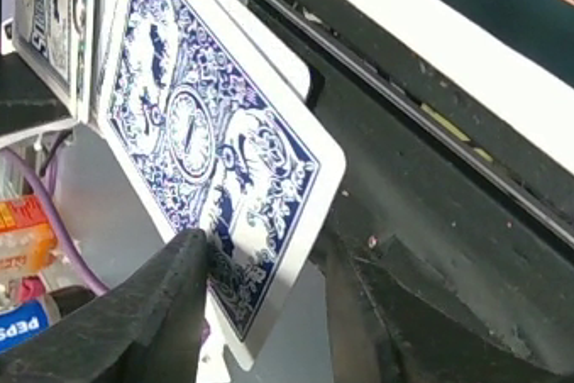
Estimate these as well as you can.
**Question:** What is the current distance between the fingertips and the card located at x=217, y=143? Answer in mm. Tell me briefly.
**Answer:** It's 27 millimeters.

